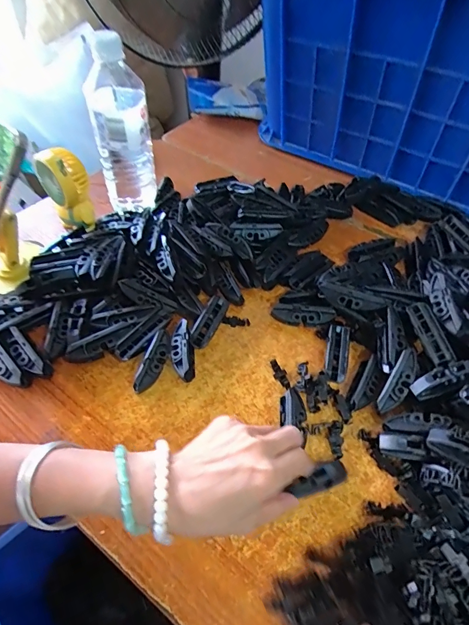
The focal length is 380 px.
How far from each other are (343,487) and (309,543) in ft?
0.18

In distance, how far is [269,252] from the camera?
496mm

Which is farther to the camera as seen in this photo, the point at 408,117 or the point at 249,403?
the point at 408,117

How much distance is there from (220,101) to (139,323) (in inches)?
20.77

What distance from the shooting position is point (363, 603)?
27.5 centimetres

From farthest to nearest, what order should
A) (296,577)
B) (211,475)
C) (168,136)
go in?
(168,136) → (296,577) → (211,475)

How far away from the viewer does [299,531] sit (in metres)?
0.31

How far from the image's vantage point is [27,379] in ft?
1.24

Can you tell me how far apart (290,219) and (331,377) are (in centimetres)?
23.6

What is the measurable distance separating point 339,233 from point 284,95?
25.2 cm

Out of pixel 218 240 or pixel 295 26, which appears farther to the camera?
pixel 295 26

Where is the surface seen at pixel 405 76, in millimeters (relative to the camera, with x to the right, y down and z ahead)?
(220, -304, 504)

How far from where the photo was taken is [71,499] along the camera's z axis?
0.841 ft

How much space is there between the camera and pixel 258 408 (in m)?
0.38

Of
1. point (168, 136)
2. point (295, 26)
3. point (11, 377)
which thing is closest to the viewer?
point (11, 377)

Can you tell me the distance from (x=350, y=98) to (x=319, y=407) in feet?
1.49

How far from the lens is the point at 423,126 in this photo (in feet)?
1.76

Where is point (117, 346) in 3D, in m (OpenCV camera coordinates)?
(-0.123, 0.036, 0.398)

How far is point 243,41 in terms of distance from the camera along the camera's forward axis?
0.75 meters

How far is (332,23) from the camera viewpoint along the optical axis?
0.51m

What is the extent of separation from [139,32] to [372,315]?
0.61 m

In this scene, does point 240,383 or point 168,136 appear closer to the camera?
point 240,383

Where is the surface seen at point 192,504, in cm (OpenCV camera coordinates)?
(-2.8, 12.6, 24.8)
